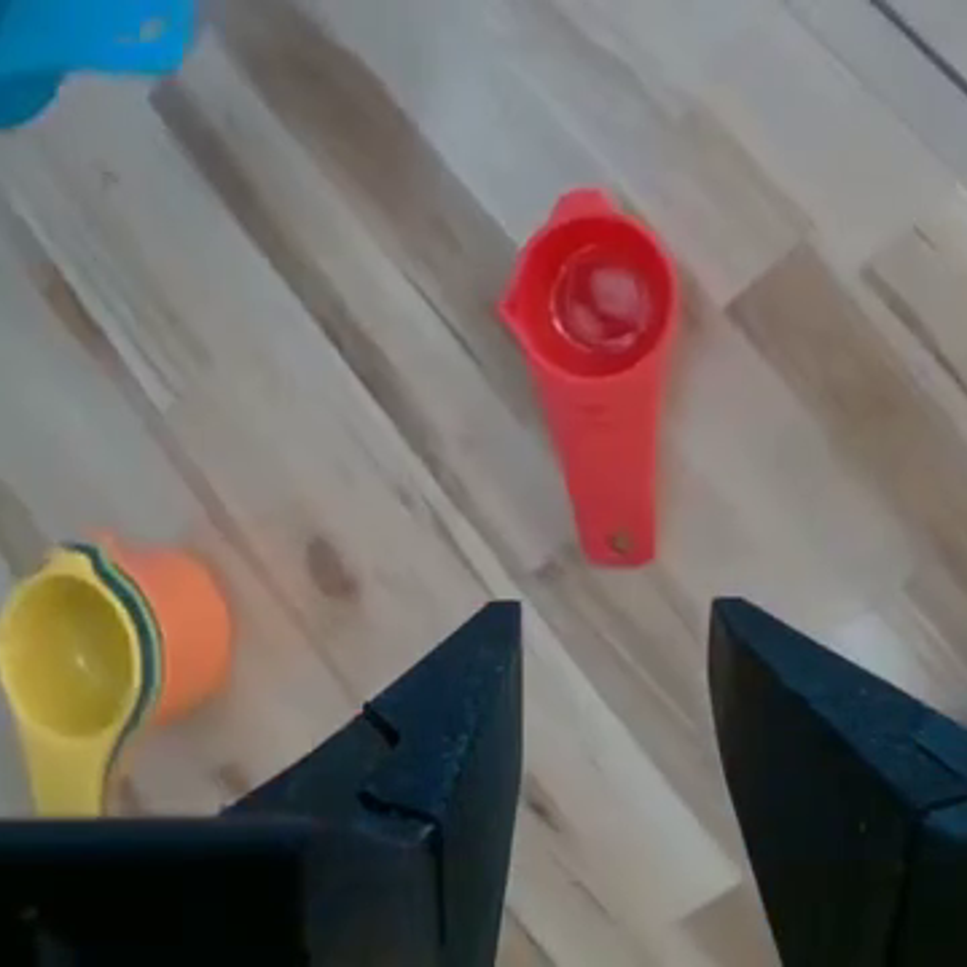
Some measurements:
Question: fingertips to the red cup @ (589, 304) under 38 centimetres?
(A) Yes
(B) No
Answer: A

